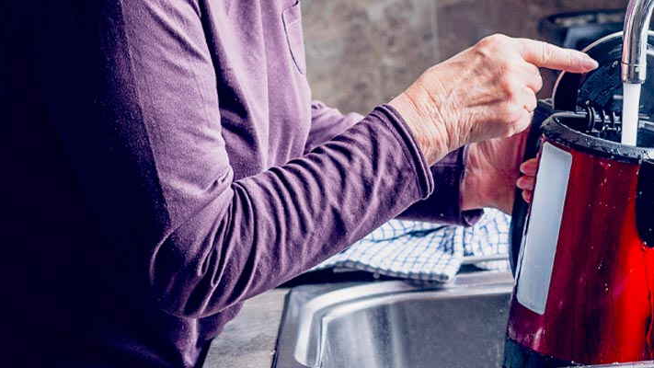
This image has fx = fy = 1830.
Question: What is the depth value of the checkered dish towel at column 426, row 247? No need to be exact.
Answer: around 106 inches

